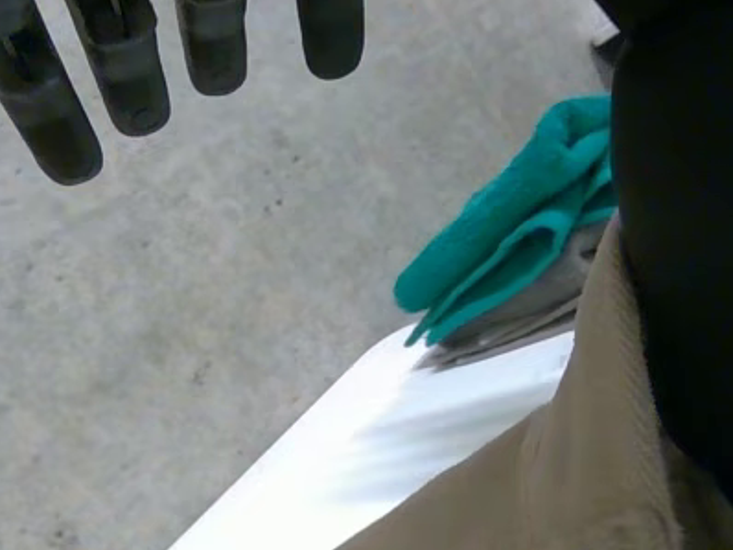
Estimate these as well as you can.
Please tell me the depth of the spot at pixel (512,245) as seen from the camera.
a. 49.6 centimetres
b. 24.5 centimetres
a. 49.6 centimetres

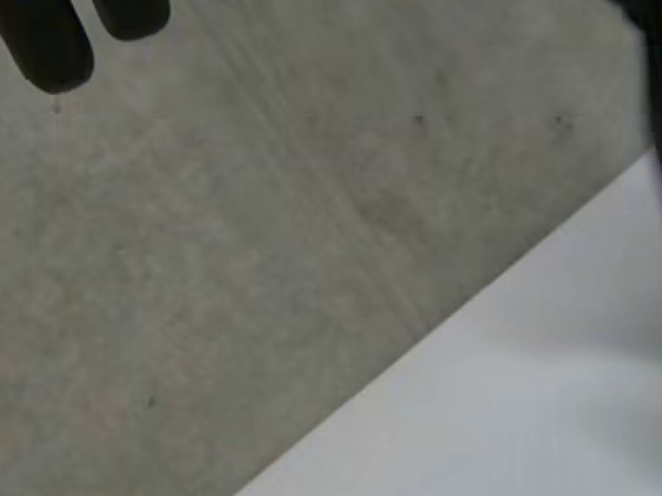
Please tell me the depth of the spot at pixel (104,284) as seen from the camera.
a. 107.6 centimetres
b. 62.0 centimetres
b. 62.0 centimetres

